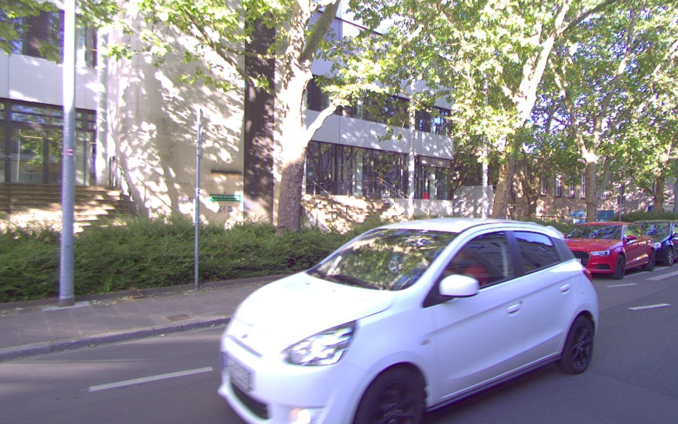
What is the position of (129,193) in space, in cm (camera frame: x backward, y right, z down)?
(-1323, -632, -54)

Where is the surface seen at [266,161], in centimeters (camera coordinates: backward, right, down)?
(-1791, -298, -202)

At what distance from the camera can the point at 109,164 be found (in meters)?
15.8

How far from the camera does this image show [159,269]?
788 cm

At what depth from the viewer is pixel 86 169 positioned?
19.1 meters

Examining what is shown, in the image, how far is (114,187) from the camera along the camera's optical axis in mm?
15206

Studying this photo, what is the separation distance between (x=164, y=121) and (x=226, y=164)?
262 centimetres

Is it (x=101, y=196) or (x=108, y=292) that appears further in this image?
(x=101, y=196)

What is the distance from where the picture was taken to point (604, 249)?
10.3m

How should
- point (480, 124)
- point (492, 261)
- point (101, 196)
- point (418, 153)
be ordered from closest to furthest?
point (492, 261) → point (480, 124) → point (101, 196) → point (418, 153)

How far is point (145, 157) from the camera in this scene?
15.4m

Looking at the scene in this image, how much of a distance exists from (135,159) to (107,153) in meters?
0.95

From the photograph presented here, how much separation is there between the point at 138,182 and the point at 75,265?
28.2 feet

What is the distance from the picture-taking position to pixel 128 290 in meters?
7.42

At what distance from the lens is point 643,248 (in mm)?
11325

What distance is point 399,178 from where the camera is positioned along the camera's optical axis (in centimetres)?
2978

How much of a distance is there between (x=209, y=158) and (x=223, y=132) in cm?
116

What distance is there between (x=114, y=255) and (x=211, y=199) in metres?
8.79

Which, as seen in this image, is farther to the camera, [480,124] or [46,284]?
[480,124]

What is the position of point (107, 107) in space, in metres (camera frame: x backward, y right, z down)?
(-15.35, -8.10, -3.53)

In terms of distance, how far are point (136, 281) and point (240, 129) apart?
10.5m

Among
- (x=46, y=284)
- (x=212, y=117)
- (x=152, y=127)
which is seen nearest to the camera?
(x=46, y=284)

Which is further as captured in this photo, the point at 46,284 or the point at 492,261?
the point at 46,284
